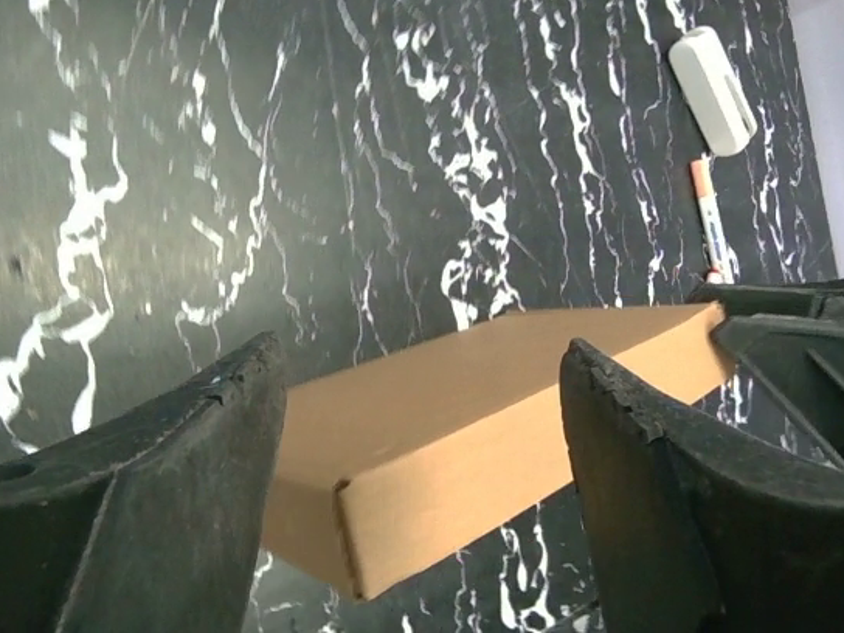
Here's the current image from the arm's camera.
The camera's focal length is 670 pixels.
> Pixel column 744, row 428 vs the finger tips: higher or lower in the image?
Lower.
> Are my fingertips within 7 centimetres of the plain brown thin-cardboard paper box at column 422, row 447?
Yes.
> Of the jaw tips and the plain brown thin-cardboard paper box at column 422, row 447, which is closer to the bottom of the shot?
The plain brown thin-cardboard paper box at column 422, row 447.
